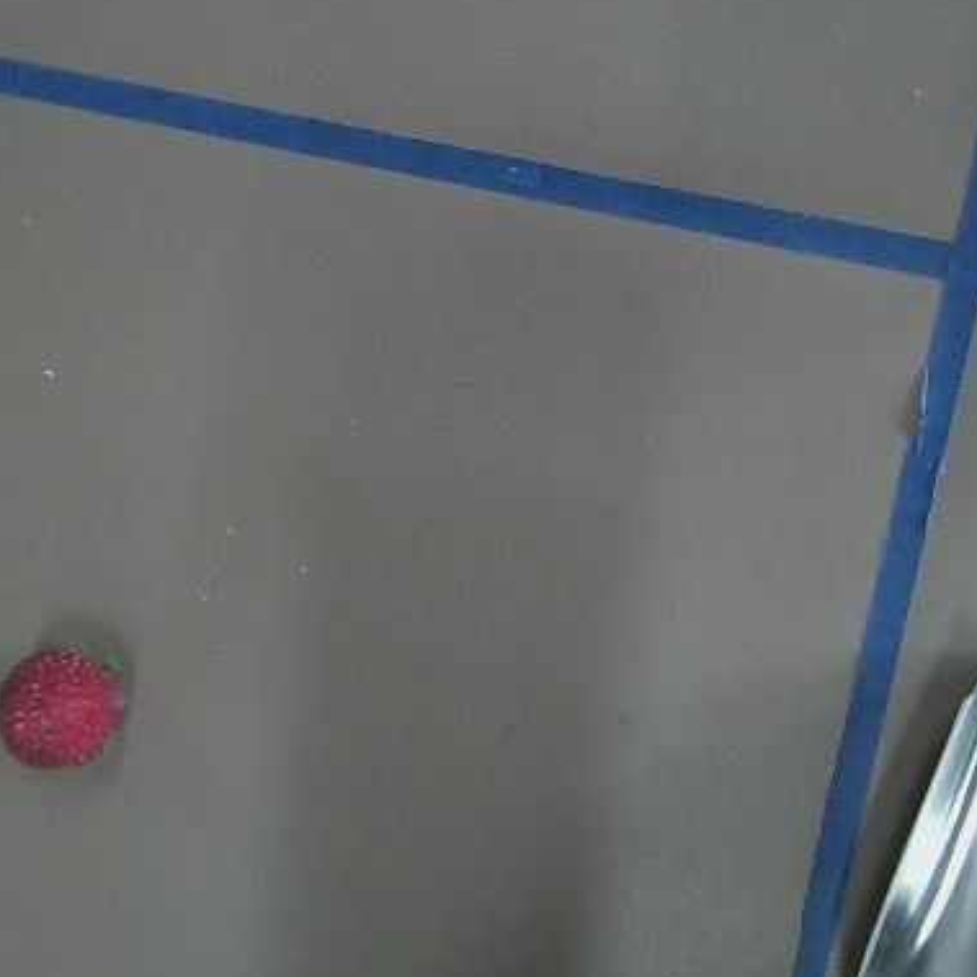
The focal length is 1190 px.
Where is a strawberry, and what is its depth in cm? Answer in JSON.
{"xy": [63, 710], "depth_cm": 31.2}
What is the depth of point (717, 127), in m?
0.317
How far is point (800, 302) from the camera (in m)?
0.317
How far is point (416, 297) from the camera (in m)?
0.326
